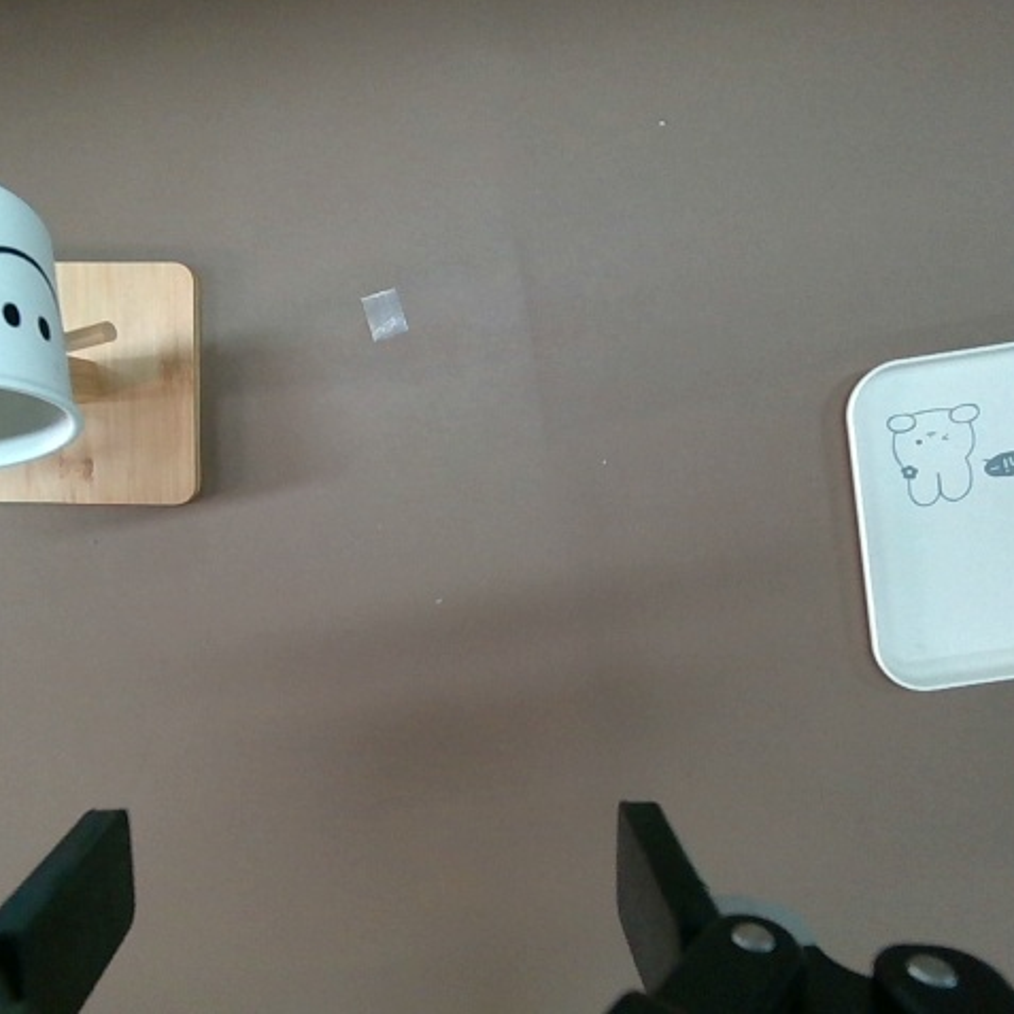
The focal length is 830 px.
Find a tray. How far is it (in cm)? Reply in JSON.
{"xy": [974, 445], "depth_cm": 53.5}
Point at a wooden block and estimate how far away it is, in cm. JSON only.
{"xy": [134, 455], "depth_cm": 55.1}
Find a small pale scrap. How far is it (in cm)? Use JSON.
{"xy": [385, 313], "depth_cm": 54.4}
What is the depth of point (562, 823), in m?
0.567
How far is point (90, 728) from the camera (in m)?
0.575
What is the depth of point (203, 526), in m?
0.561
